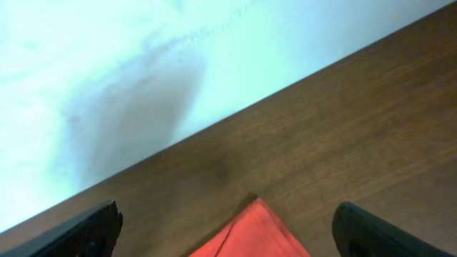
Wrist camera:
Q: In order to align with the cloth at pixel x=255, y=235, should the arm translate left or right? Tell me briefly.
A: Right.
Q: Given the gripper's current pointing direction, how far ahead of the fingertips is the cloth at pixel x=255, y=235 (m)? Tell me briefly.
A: Still 0.088 m.
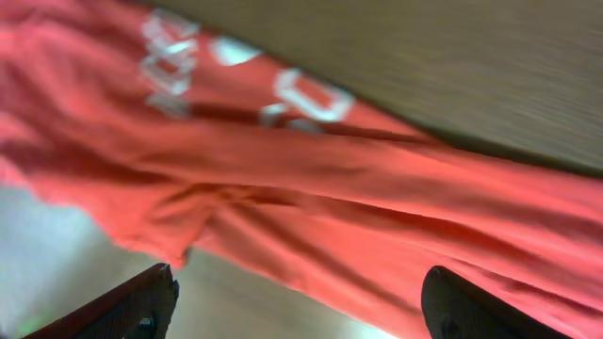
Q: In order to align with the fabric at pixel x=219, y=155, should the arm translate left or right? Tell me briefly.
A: Left.
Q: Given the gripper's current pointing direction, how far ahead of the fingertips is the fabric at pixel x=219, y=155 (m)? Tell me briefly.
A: Still 0.175 m.
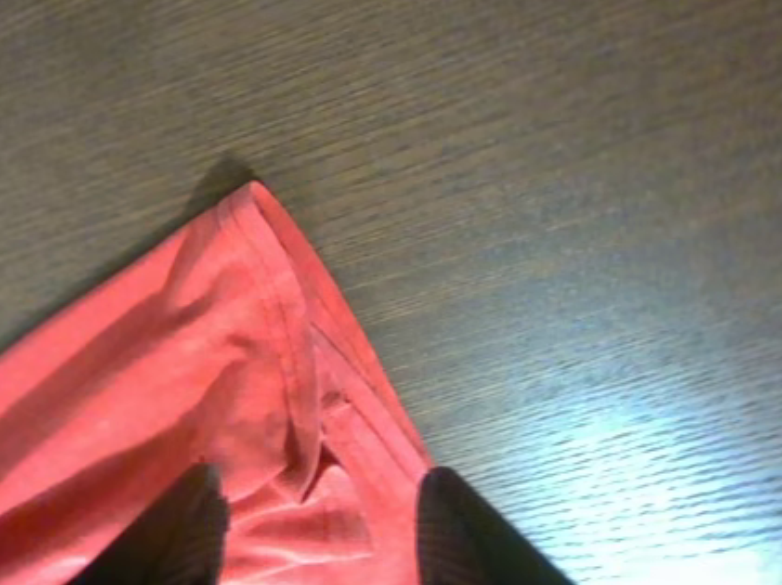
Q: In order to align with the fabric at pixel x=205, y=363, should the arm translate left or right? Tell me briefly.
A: Left.
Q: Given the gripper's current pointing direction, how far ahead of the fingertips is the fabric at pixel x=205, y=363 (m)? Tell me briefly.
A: Still 0.125 m.
